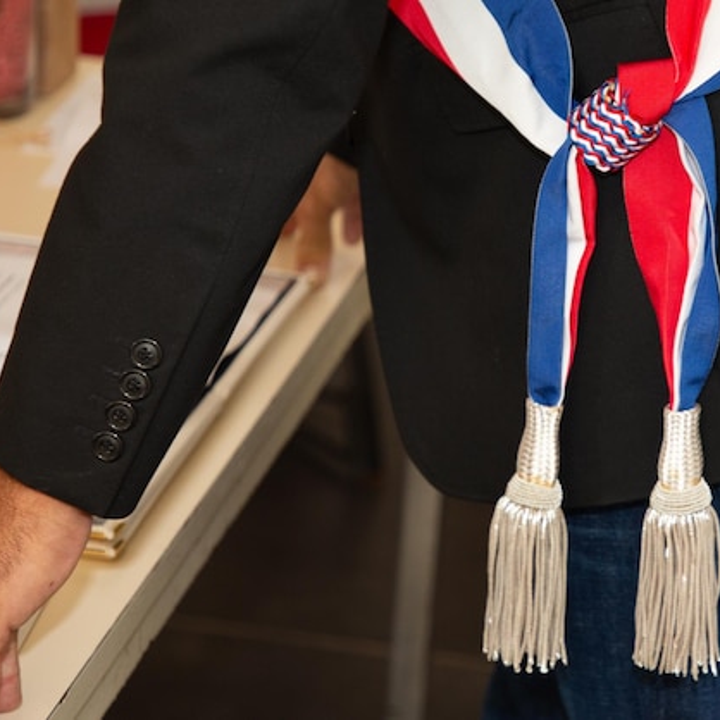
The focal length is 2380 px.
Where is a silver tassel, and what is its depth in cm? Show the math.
Position in the image: (529, 555)
Opposite edges: (522, 669), (536, 403)
Apparent span = √((536 - 522)² + (669 - 403)²) = 266 px
Physical span ≈ 13.9 cm
Distance = focal length × physical span / apparent span = 2380 × 13.9 / 266 = 124.4 cm
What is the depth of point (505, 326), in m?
1.28
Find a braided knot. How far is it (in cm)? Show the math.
Position in the image: (608, 130)
Opposite edges: (588, 97), (627, 161)
Apparent span = √((627 - 588)² + (161 - 97)²) = 75 px
Physical span ≈ 3.8 cm
Distance = focal length × physical span / apparent span = 2380 × 3.8 / 75 = 120.6 cm
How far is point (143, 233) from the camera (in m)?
1.14
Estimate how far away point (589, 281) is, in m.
1.24
